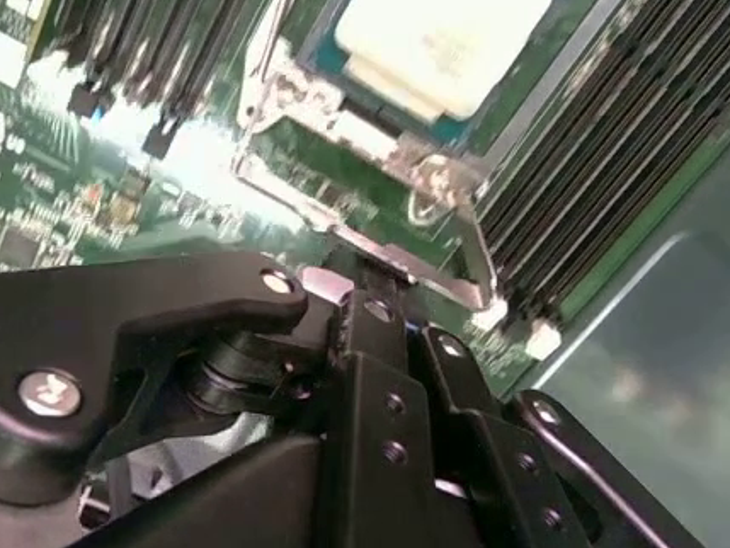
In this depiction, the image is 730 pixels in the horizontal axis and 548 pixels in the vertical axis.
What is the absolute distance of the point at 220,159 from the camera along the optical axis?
0.637 ft

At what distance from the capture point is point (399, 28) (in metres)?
0.17

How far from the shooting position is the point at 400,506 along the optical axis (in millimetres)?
73

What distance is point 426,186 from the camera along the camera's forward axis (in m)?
0.20

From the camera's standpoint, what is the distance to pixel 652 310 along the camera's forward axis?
0.650ft

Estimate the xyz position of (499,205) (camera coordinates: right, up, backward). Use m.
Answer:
(0.039, 0.020, -0.202)

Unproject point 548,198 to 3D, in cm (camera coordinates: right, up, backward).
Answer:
(5.3, 2.2, -20.0)

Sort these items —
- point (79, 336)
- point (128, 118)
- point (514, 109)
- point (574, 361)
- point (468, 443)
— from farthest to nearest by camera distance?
1. point (574, 361)
2. point (514, 109)
3. point (128, 118)
4. point (468, 443)
5. point (79, 336)

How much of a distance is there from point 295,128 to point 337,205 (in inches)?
1.02

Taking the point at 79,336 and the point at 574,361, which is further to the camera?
the point at 574,361

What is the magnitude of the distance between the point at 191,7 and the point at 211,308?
4.23 inches

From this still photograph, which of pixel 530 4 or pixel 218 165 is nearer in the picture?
pixel 530 4

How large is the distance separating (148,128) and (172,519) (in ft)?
0.44

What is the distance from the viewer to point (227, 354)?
4.31 inches

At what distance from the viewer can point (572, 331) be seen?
222 millimetres

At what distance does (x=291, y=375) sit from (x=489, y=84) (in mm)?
103

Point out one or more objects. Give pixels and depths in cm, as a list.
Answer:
- cpu (439, 2): 17.0 cm

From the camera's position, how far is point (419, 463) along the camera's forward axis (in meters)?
0.08
